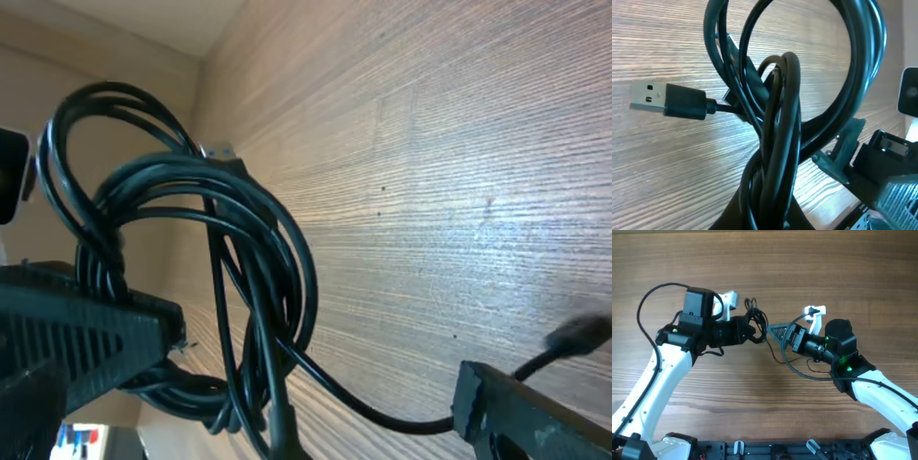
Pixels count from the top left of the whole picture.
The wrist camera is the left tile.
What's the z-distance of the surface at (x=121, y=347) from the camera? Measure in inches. Approximately 5.2 in.
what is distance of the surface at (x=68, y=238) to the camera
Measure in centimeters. Depth: 74.2 cm.
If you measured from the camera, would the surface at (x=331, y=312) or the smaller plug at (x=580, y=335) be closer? the smaller plug at (x=580, y=335)
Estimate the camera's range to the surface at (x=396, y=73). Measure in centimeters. Maybe 32.0 cm.
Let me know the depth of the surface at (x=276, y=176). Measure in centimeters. About 46.1 cm from the camera.
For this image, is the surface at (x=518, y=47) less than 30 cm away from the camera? yes
